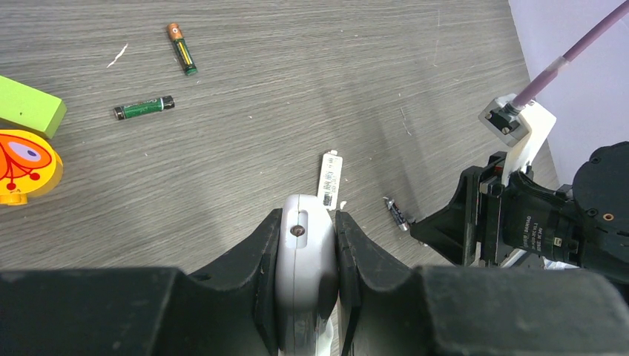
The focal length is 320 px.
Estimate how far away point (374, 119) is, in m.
0.384
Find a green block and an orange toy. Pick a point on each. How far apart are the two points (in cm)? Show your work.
Green block: at (31, 109), depth ≈ 19.8 cm
Orange toy: at (31, 165), depth ≈ 18.9 cm
Offset across the image ≈ 3.6 cm
Depth offset = 19.8 − 18.9 = 0.9 cm
Straight-line distance = √(offset across the image² + depth offset²) = √(3.6² + 0.9²) = 3.7 cm
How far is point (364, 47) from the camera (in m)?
0.390
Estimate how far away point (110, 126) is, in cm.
24.1
